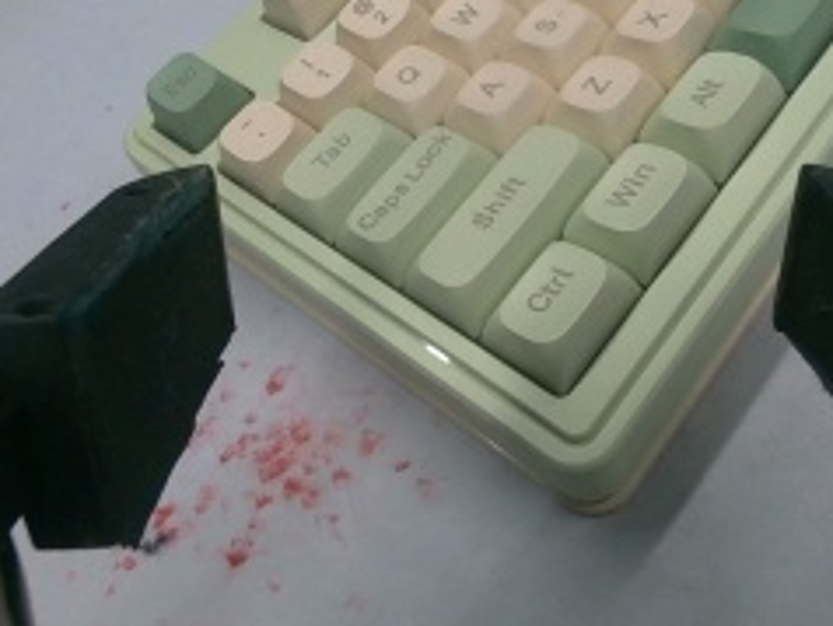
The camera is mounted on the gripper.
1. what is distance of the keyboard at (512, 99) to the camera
146 millimetres
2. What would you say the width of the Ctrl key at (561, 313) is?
17 millimetres
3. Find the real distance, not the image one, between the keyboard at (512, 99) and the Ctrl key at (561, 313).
47 millimetres
